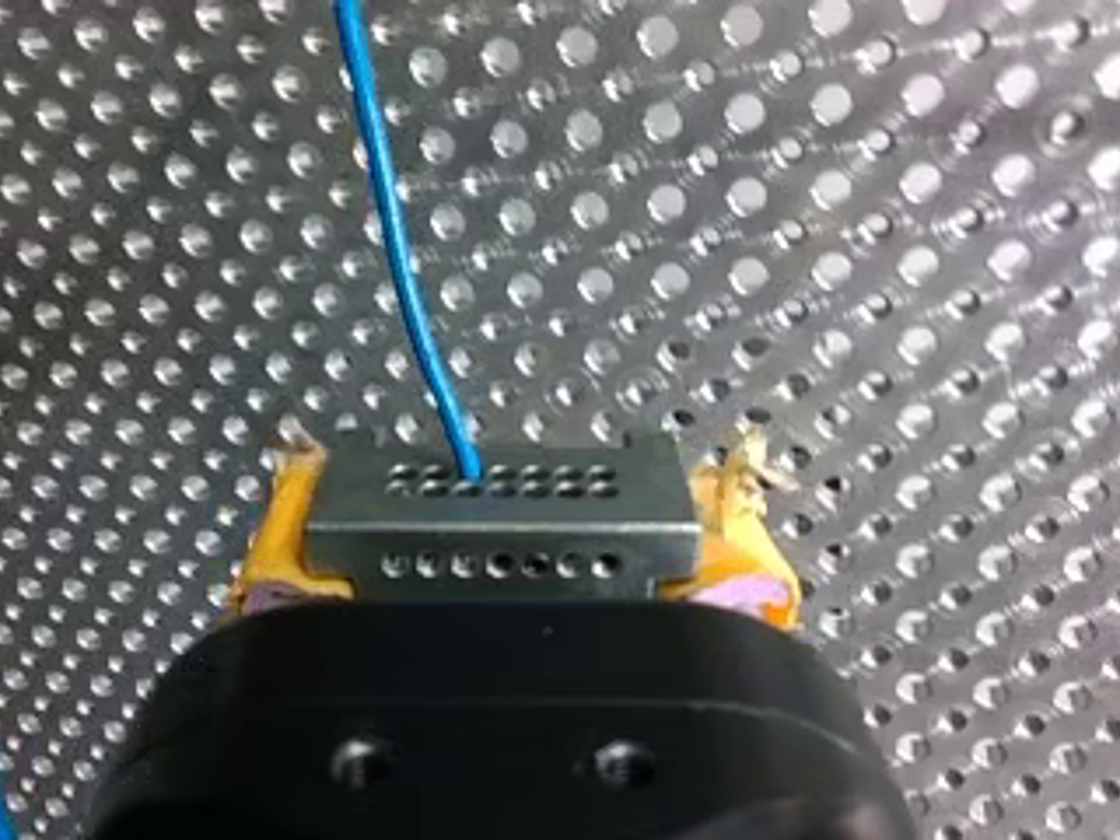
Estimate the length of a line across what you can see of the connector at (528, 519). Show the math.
True span ≈ 4.5 cm
Edges: (295, 525), (694, 515)
Apparent span = sqrt((694 - 295)^2 + (525 - 515)^2) = 399 px
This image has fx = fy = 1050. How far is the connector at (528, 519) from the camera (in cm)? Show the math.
Distance from the camera = focal length * true span / apparent span = 1050 * 4.5 / 399 = 11.8 cm
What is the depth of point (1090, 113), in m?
0.234
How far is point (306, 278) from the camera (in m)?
0.308
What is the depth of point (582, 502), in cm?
11.9
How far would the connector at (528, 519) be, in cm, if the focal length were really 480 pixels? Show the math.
Distance from the camera = focal length * true span / apparent span = 480 * 4.5 / 399 = 5.4 cm
